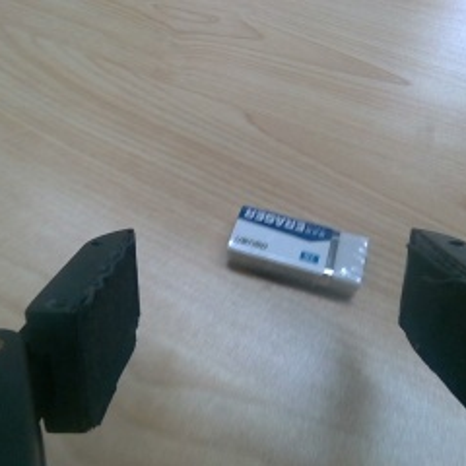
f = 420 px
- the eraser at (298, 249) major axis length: 4 cm
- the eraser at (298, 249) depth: 13 cm
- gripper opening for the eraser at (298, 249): 2 cm
